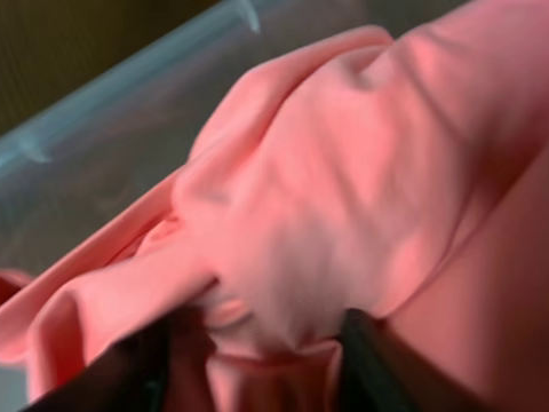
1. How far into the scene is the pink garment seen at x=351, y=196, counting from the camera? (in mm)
about 87 mm
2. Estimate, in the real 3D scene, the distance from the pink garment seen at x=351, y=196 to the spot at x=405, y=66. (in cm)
about 3.7 cm
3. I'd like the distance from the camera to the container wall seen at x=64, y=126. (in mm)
about 219 mm
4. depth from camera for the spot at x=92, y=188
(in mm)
about 210 mm
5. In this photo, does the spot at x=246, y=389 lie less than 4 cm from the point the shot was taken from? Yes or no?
no
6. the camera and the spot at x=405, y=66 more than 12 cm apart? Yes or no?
no
